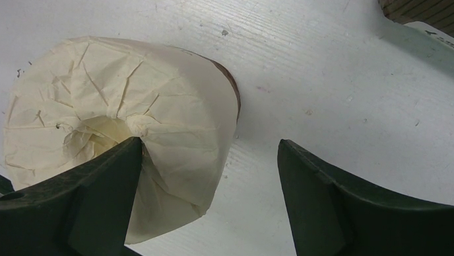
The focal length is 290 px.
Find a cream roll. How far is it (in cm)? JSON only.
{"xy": [115, 102], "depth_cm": 13.6}
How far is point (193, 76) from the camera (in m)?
0.14
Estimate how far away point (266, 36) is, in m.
0.23
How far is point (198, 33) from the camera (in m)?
0.24
